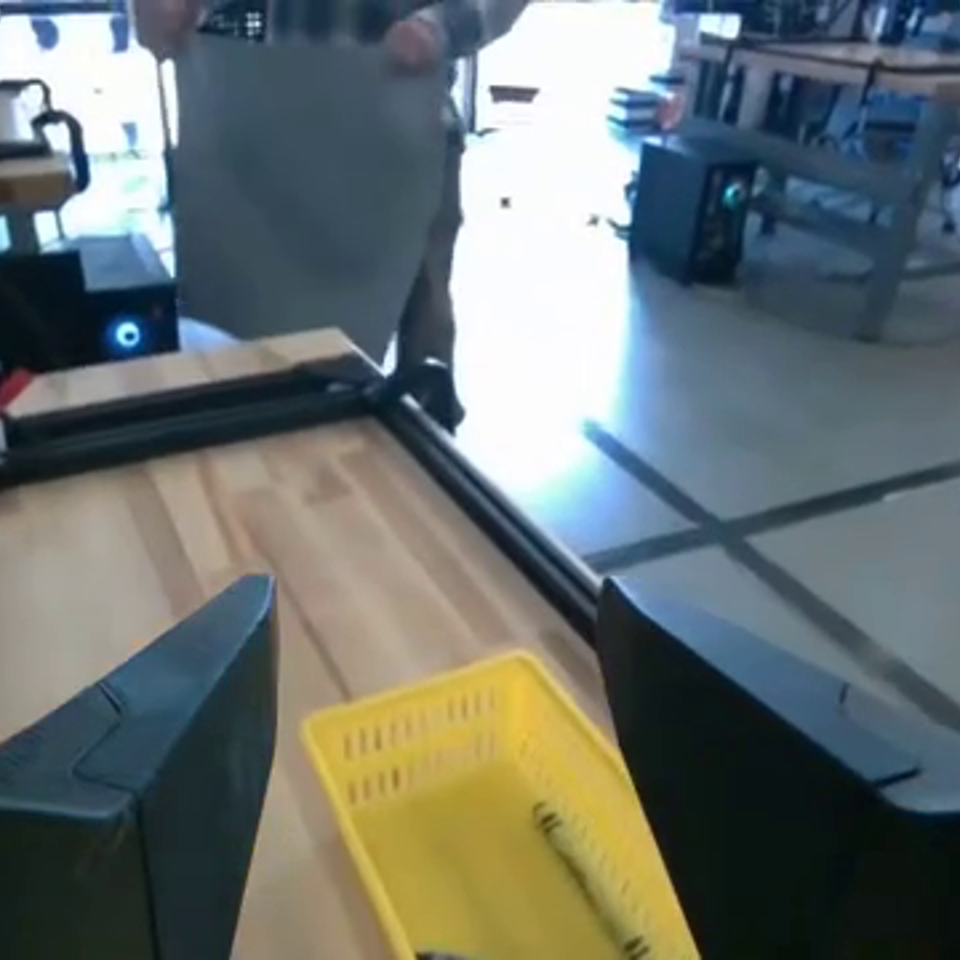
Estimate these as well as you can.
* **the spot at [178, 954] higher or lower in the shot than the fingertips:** lower
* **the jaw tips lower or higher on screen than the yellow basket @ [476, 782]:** higher
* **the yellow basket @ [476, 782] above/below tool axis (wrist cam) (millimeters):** down by 214
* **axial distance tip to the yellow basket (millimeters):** 226
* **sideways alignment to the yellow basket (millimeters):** right by 35
